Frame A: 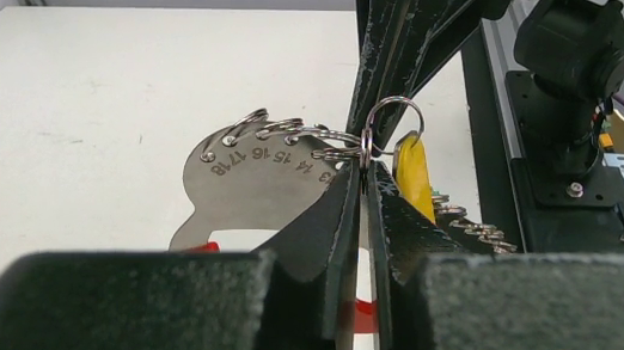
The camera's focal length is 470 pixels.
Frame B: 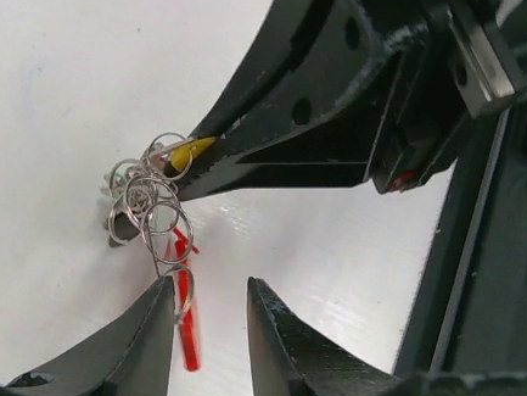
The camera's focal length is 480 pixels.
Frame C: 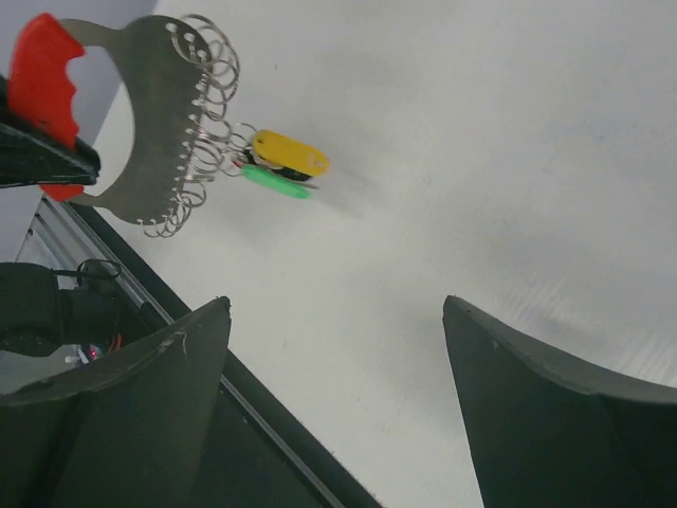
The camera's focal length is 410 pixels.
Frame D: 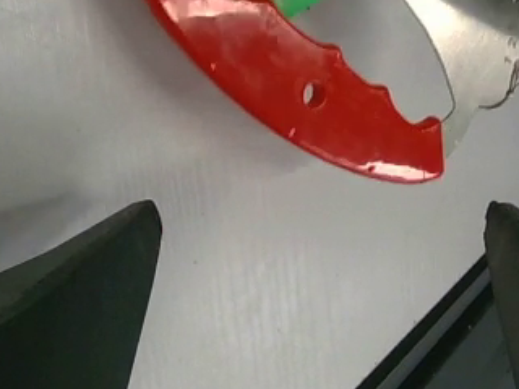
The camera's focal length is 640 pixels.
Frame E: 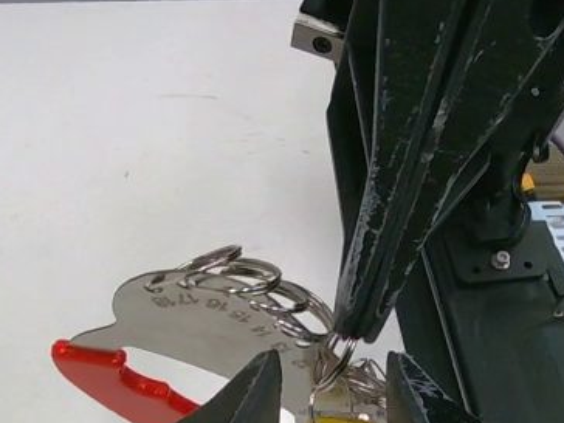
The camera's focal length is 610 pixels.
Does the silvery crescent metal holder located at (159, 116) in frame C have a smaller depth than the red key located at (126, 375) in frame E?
no
